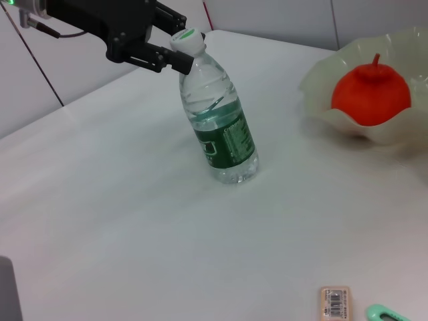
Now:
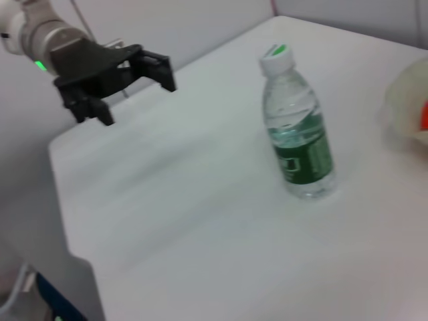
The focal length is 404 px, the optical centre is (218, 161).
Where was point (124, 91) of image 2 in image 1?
[60, 100]
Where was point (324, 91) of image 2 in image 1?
[251, 92]
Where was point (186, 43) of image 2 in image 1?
hidden
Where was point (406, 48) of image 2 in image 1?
[325, 52]
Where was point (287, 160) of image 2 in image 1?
[205, 144]
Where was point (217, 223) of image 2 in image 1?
[144, 213]
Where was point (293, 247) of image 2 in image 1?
[215, 228]
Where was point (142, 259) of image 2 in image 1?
[65, 253]
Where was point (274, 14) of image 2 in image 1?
[211, 28]
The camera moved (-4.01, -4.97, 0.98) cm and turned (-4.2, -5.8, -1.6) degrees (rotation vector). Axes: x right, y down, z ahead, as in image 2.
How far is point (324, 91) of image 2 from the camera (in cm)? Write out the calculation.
In image 1: (251, 92)
Lens distortion: small
Corrected for the turn = (251, 92) rotated by (4.2, 5.8, 1.6) degrees = (296, 61)
Shift in y = 61 - 91 = -30 px
Pixels from centre = 61 - 161 = -100 px
Depth = (focal length * move down - pixels from centre * move ahead) / shift = (404 * (-4.97) - (-100) * 0.98) / (-30) = (-2007.88 - (-98)) / (-30) = -1909.88 / (-30) = 63.7 cm
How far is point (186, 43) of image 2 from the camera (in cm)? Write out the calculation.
In image 1: hidden, so can't triangulate
Depth: about 91.1 cm
